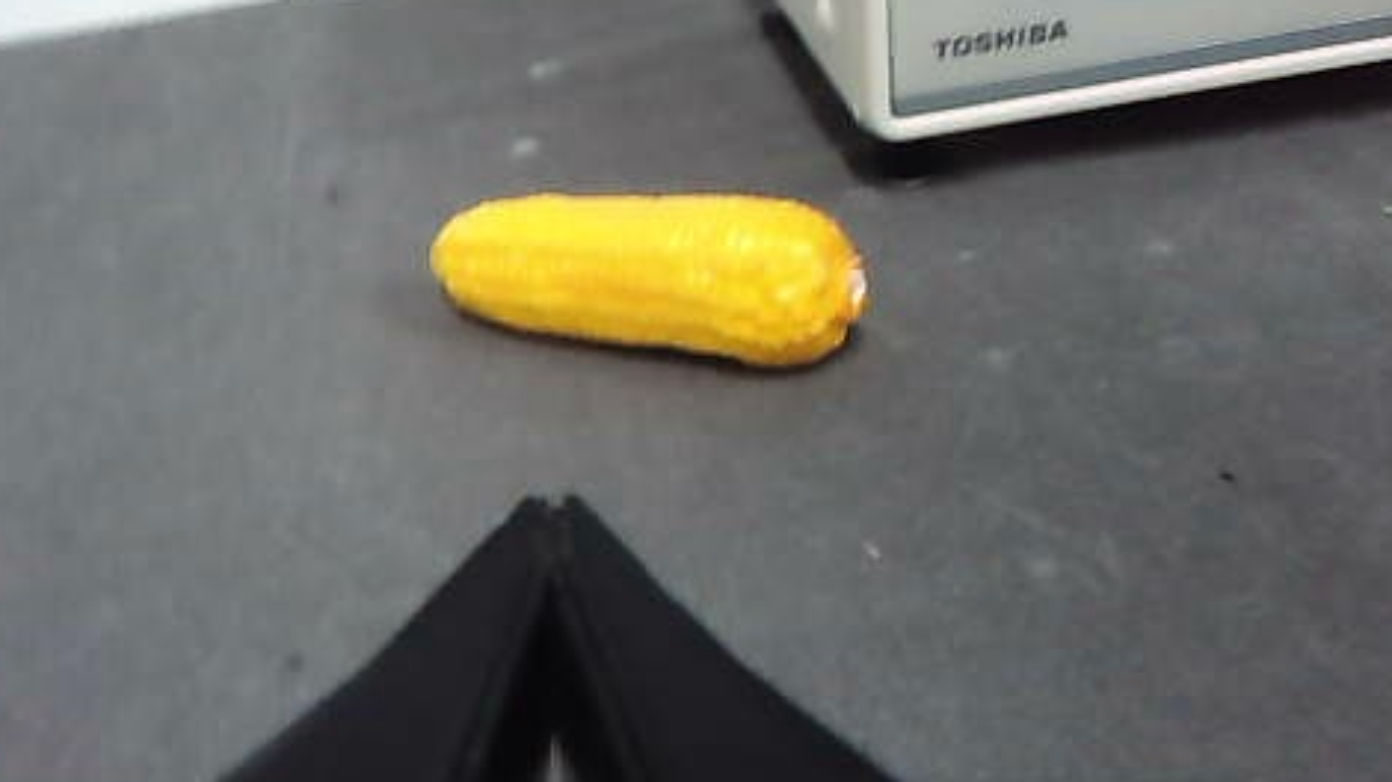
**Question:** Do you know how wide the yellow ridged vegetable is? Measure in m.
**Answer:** 0.043

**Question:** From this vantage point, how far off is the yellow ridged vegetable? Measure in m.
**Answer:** 0.358

